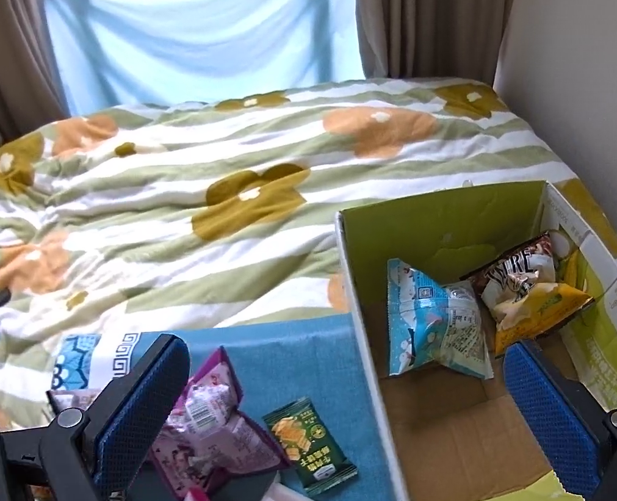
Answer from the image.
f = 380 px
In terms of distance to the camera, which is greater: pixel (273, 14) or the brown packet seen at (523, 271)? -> pixel (273, 14)
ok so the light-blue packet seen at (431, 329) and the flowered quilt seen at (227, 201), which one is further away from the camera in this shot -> flowered quilt
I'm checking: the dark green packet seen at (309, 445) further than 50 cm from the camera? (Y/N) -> N.
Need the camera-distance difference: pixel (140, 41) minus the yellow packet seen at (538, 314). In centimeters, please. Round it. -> 84
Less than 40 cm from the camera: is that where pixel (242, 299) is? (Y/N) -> N.
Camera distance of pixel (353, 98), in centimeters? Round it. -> 106
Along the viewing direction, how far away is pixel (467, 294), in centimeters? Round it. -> 34
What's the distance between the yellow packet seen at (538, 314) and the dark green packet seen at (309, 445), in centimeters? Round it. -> 25
